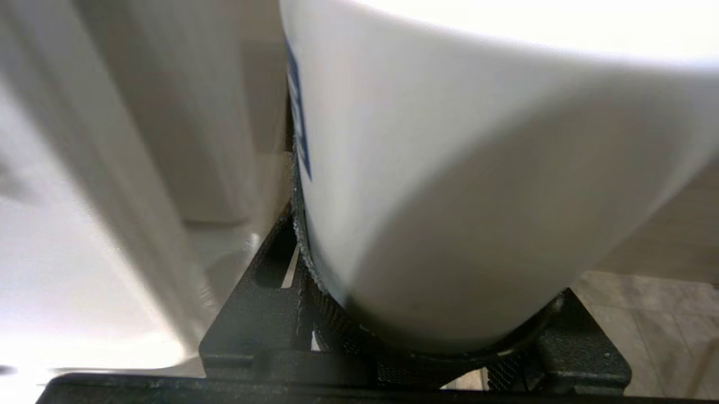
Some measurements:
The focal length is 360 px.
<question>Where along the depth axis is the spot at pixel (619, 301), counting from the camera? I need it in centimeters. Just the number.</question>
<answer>70.7</answer>
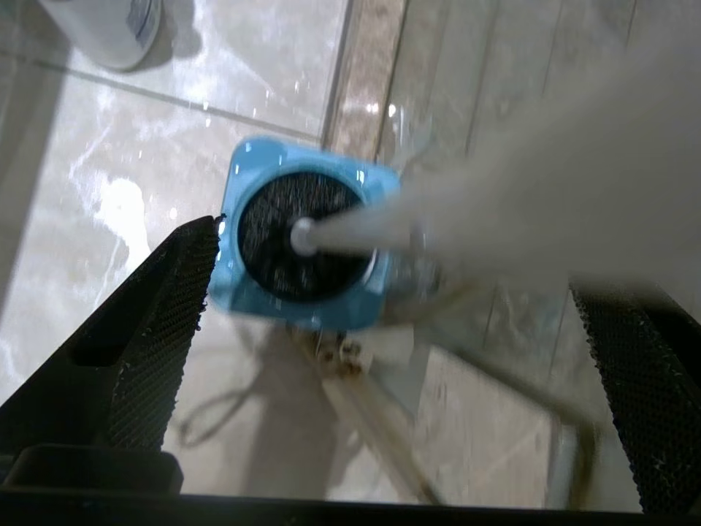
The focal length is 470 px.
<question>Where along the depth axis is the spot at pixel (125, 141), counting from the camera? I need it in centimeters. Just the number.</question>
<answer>42.7</answer>
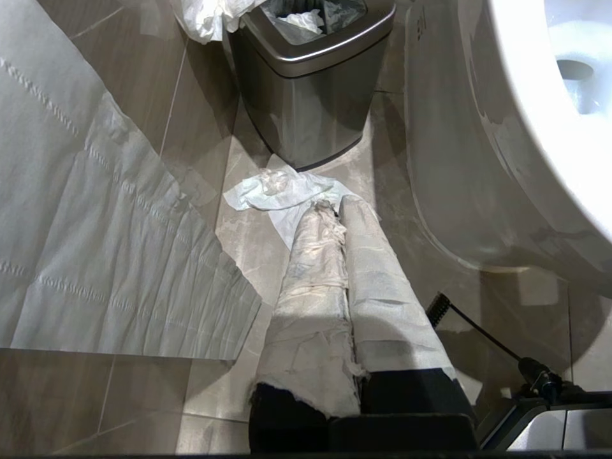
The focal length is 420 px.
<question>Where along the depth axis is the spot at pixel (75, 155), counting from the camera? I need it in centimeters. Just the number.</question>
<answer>14.5</answer>
